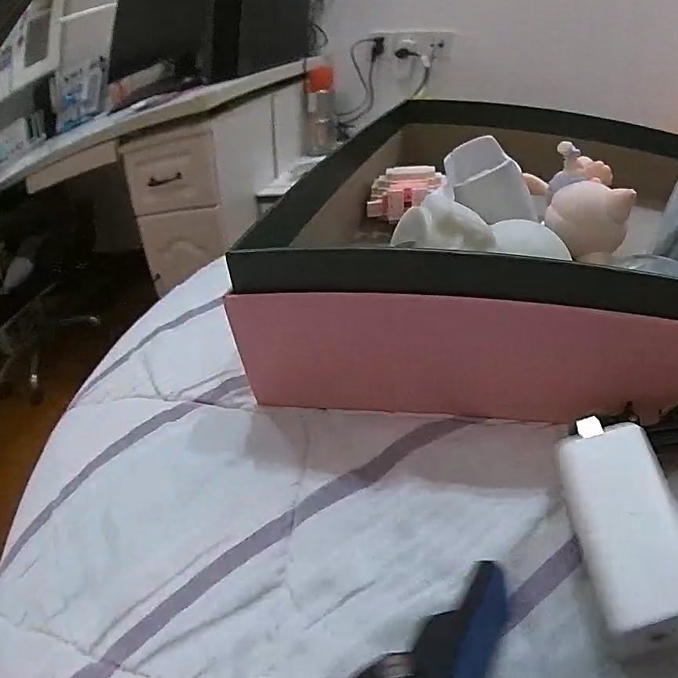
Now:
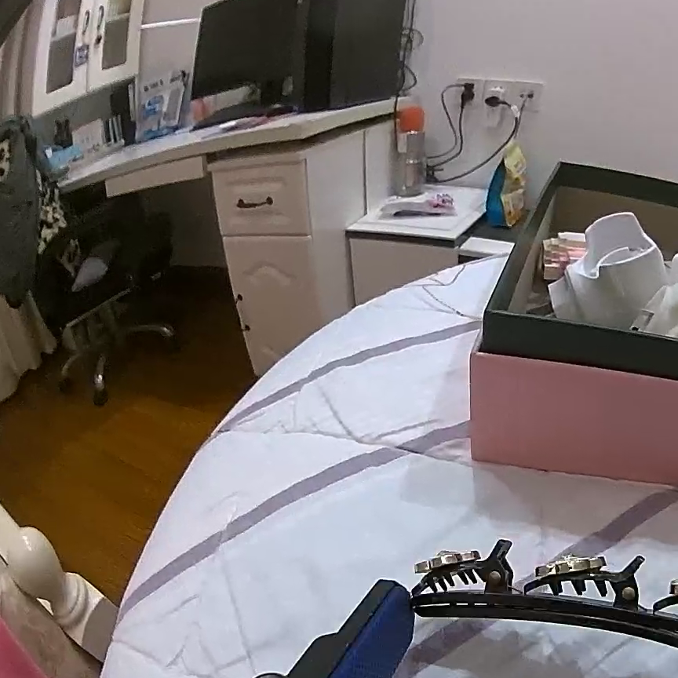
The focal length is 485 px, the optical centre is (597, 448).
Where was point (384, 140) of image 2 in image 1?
[294, 101]
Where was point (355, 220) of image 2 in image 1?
[265, 185]
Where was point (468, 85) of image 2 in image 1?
[379, 40]
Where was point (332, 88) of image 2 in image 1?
[239, 56]
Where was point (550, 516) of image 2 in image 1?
[313, 456]
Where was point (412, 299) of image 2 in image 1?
hidden
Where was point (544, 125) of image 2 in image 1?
[456, 72]
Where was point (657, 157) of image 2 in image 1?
[572, 98]
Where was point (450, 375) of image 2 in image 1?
hidden
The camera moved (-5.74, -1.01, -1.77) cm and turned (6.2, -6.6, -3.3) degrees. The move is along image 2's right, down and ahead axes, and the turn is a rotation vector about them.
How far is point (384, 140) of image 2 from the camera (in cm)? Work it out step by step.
Same point in image 1: (294, 101)
Lens distortion: too large to triangulate
Depth ≈ 98.7 cm
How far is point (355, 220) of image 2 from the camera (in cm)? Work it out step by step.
Same point in image 1: (265, 185)
Lens distortion: too large to triangulate
Depth ≈ 100.5 cm
